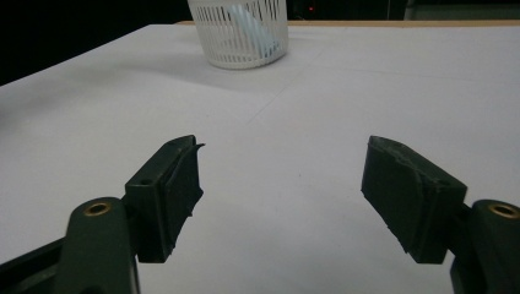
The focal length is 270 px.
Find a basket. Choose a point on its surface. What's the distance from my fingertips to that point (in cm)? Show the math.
Where the fingertips would meet: pixel (280, 162), depth: about 11.2 cm
Basket: pixel (240, 25), depth: about 31.0 cm
Forward = object depth - fingertip depth = 31.0 - 11.2 = 19.8 cm
Right of the fingertips: about -3.0 cm
Down from the fingertips: about -14.9 cm
Total distance = sqrt(forward^2 + right^2 + down^2) = sqrt(19.8^2 + (-3.0)^2 + (-14.9)^2) = 25.0 cm
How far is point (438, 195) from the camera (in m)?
0.066
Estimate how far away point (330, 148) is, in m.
0.208
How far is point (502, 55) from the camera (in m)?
0.268
